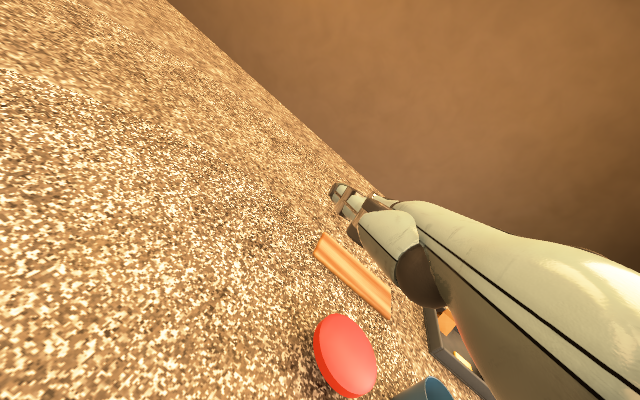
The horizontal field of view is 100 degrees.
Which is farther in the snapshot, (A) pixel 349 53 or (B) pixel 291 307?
(A) pixel 349 53

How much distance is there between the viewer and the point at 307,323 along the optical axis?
0.436 meters

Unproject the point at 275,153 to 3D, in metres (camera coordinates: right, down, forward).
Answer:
(-0.131, -0.136, 0.794)

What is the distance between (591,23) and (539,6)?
20.66 inches

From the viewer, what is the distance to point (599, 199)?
3.239 meters

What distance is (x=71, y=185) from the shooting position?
345 mm

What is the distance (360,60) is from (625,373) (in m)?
3.743

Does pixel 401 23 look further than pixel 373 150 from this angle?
No

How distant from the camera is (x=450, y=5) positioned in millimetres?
2924

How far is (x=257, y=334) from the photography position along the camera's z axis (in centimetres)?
36.8

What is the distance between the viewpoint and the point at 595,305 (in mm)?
48

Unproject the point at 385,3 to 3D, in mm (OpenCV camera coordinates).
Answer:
(740, -2219, 3057)

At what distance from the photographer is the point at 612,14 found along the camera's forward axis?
104.23 inches

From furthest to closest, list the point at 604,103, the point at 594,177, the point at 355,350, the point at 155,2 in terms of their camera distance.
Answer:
the point at 594,177
the point at 604,103
the point at 155,2
the point at 355,350

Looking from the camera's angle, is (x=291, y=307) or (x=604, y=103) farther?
(x=604, y=103)

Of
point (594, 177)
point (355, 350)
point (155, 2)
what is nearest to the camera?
point (355, 350)

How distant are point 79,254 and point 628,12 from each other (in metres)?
4.406

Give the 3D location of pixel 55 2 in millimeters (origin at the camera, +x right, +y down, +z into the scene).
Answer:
(-589, -440, 603)

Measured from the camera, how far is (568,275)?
55 mm

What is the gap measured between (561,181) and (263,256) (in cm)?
412.1

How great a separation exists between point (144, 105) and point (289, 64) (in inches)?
133.07

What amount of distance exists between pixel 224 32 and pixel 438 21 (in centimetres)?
266.1

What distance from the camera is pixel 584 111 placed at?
2.972m
